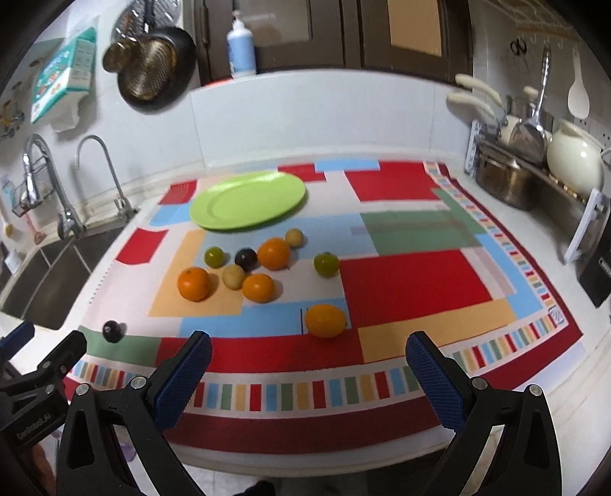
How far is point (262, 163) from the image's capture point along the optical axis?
20.31 inches

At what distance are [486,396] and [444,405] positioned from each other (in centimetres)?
1.7

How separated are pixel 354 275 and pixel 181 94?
0.544 m

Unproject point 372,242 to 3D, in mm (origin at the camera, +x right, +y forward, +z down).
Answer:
(88, 317, -28)

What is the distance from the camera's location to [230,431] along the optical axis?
0.477ft

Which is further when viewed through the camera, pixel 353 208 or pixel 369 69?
pixel 369 69

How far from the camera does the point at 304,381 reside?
7.14 inches

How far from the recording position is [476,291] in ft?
0.774

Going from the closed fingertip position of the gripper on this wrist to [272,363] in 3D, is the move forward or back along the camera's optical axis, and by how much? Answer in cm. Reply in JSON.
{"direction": "forward", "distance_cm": 6.6}

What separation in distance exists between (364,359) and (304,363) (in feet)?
0.174

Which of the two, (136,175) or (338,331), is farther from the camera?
(136,175)

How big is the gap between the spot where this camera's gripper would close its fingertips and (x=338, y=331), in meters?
0.079

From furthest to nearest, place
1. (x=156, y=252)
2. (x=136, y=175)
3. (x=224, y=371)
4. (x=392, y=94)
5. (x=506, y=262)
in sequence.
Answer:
1. (x=136, y=175)
2. (x=392, y=94)
3. (x=156, y=252)
4. (x=506, y=262)
5. (x=224, y=371)

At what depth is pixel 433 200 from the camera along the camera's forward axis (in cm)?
40.6

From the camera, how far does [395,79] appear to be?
39.5 cm

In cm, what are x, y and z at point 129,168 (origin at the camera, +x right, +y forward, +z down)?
(-50.6, 47.8, -26.4)

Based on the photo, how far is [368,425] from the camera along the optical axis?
147 mm

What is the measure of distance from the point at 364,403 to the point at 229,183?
18.51 inches

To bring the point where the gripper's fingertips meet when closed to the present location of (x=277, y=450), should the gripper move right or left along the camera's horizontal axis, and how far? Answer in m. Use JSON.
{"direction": "left", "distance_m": 0.025}

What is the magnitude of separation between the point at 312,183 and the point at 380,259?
10.24 inches

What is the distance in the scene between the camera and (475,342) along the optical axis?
188 mm

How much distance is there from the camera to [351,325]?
22.1cm

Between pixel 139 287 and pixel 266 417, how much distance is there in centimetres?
25.5

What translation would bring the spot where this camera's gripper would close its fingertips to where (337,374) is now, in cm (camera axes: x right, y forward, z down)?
(2.3, 5.5, 6.0)

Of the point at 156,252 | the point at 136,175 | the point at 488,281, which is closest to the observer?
the point at 488,281

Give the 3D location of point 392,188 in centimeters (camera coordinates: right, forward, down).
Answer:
(17.0, 44.4, -15.1)

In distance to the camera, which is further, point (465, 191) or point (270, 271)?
point (465, 191)
